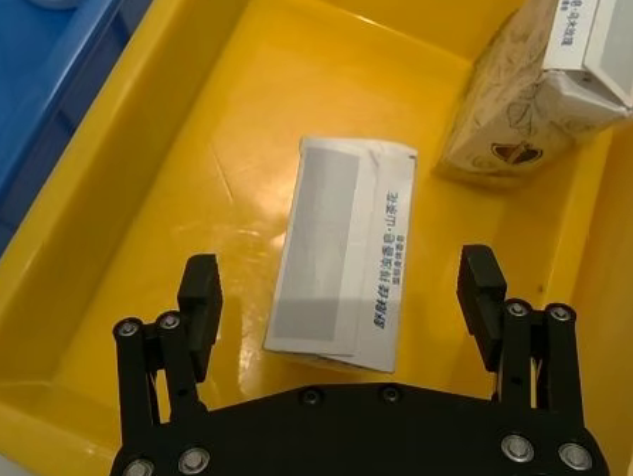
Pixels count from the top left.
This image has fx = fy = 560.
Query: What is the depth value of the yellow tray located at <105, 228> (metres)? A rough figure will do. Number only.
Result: 0.22
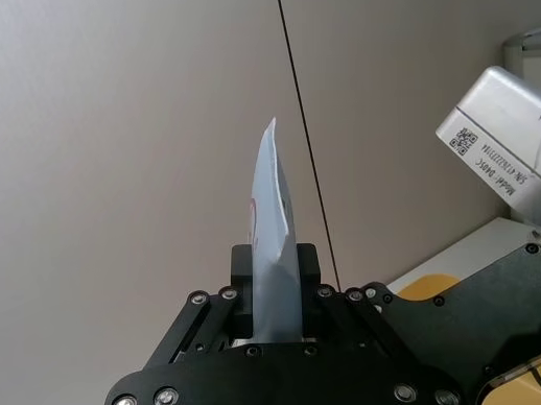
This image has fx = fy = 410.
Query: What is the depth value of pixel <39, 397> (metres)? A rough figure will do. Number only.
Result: 0.46
